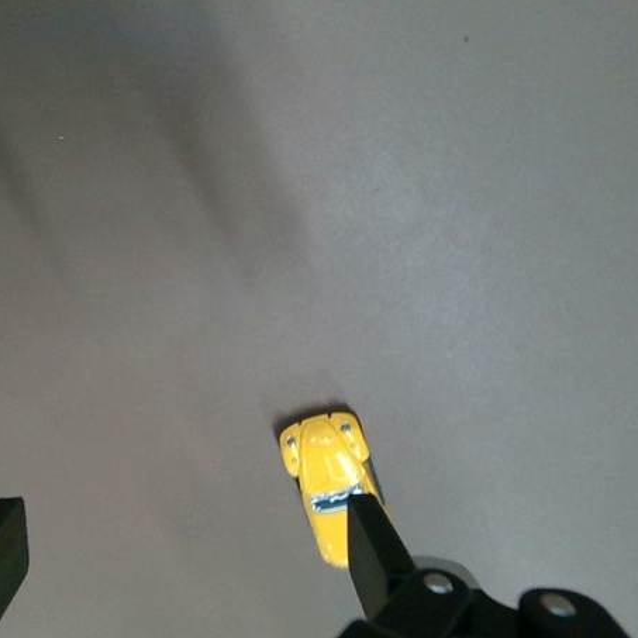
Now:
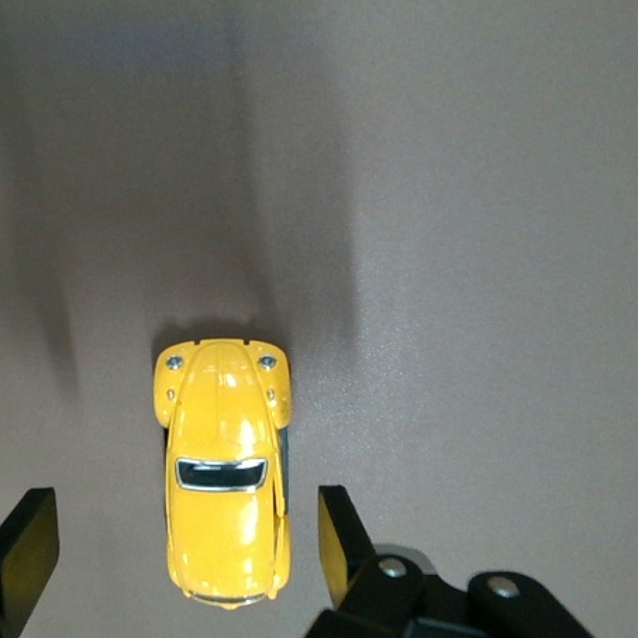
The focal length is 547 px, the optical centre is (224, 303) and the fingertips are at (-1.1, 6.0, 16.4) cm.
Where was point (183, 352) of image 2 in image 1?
[294, 433]
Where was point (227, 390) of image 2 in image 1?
[326, 449]
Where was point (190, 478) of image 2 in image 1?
[320, 505]
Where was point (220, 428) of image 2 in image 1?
[329, 472]
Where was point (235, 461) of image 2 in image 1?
[345, 489]
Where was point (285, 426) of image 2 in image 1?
[367, 461]
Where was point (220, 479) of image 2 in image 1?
[338, 503]
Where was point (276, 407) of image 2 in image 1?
[358, 452]
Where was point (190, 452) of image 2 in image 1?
[316, 490]
